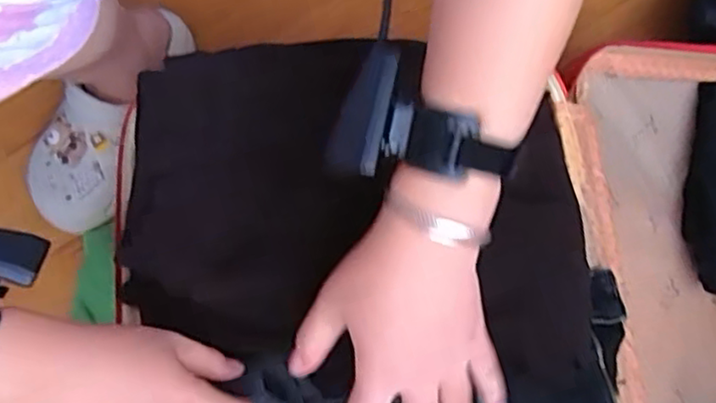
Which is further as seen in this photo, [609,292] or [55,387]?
[609,292]

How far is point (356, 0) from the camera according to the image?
0.749 m

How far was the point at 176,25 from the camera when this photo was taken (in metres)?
0.706

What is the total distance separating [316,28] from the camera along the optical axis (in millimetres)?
748

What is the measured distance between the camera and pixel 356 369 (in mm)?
378

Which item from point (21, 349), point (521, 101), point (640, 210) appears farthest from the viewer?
point (640, 210)

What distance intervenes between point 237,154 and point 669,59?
0.395 m

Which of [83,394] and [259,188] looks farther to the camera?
[259,188]

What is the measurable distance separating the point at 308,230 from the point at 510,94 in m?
0.204

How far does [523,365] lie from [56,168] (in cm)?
49.7

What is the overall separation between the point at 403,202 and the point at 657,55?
356 mm

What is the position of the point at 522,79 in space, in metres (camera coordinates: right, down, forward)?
(0.081, -0.061, 0.320)

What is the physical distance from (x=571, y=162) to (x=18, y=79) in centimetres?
38.5

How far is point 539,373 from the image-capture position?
16.56 inches

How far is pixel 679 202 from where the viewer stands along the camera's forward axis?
0.636 meters

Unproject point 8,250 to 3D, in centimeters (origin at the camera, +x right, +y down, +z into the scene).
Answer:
(-19.4, 2.7, 38.1)

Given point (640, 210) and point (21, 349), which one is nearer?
point (21, 349)

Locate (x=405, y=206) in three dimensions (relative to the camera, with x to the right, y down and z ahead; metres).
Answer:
(0.026, 0.003, 0.350)

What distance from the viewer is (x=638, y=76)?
59.2cm

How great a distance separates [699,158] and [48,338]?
59.8 centimetres

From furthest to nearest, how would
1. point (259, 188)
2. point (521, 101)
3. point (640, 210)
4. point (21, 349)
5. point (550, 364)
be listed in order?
point (640, 210), point (259, 188), point (550, 364), point (21, 349), point (521, 101)

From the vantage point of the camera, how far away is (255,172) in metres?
0.479

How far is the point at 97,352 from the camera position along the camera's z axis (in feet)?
1.248
